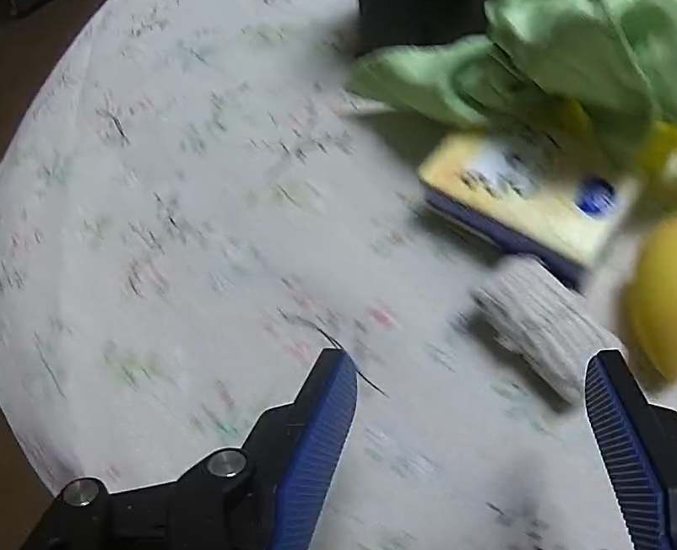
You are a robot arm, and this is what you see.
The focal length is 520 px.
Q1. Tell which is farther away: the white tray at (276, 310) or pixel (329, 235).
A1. not visible

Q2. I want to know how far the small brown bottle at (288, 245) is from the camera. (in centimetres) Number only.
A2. small brown bottle not visible

Q3. Please tell me whether pixel (370, 31) or the green cloth at (557, 55) is farther from the camera.
A3. pixel (370, 31)

Q4. what depth is pixel (220, 340) at
(in centimetres) Number only.
A4. 21.4

